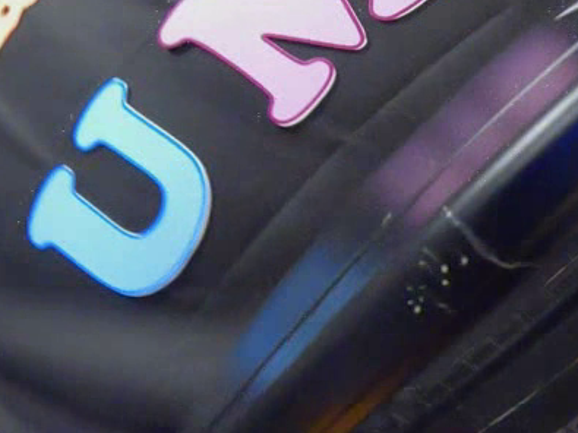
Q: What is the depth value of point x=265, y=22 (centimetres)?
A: 64.6
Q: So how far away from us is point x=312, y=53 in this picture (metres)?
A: 0.637
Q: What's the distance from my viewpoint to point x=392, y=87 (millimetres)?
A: 616
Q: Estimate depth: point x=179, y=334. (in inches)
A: 29.3
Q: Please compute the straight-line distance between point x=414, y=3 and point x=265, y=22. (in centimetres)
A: 20.6
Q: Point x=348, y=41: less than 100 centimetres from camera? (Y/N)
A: Y
